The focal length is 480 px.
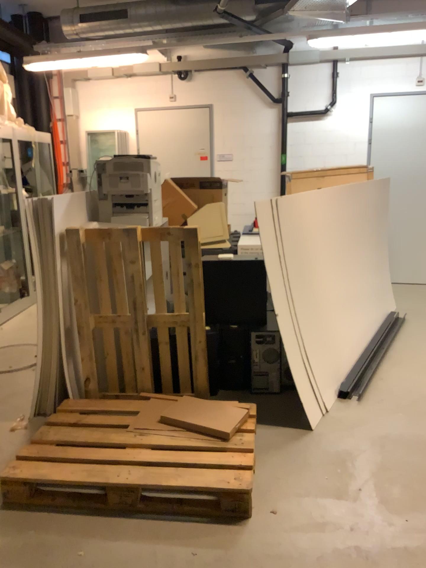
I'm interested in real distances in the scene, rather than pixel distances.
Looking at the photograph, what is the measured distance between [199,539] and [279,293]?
143 centimetres

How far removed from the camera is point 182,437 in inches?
98.2

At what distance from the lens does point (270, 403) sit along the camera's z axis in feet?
10.3

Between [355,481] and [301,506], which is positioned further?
[355,481]

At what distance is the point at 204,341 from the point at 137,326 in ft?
1.64

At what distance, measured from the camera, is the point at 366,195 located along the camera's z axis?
4410 millimetres

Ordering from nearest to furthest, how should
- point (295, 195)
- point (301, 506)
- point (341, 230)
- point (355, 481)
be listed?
point (301, 506) < point (355, 481) < point (295, 195) < point (341, 230)

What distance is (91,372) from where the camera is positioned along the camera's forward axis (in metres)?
3.14

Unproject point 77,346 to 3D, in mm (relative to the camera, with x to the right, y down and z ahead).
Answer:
(-857, 436, 3031)

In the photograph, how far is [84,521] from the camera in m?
2.13

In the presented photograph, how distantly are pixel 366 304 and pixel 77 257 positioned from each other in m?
2.66

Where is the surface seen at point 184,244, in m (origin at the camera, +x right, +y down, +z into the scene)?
(-0.17, -0.20, 2.85)

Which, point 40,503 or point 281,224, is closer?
point 40,503

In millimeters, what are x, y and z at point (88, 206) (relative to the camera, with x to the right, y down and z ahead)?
(-888, -514, 3424)

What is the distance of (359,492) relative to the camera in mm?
2275

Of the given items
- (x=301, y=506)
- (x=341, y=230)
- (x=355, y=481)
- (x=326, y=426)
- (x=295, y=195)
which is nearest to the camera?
(x=301, y=506)

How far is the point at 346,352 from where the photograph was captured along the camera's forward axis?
12.2 ft

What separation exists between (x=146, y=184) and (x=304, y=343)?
5.21 ft

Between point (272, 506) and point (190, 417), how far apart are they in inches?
26.1

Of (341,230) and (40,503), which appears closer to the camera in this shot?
(40,503)

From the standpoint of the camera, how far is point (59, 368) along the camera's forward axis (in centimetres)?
306

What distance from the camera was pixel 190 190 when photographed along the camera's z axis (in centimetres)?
477

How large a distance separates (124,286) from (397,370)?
7.07 ft
